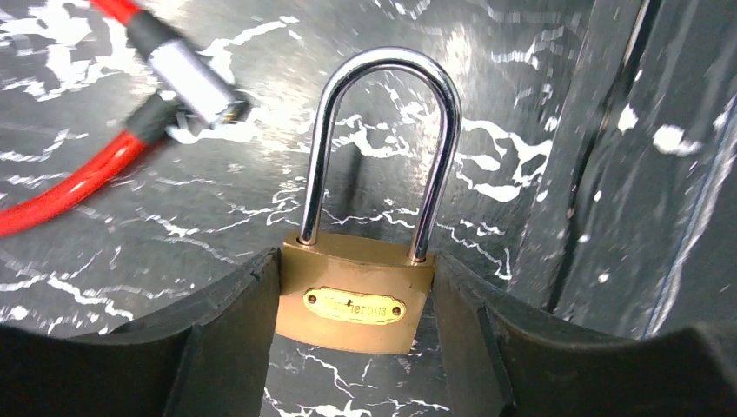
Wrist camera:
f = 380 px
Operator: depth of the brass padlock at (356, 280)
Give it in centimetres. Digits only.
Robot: 13.0
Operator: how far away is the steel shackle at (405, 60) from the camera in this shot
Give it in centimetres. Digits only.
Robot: 11.1
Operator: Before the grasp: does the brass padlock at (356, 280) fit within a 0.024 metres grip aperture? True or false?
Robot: false
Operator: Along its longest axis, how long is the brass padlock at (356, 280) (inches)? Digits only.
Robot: 4.2
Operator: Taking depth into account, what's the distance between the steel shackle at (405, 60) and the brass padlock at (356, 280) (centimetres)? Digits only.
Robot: 7.3
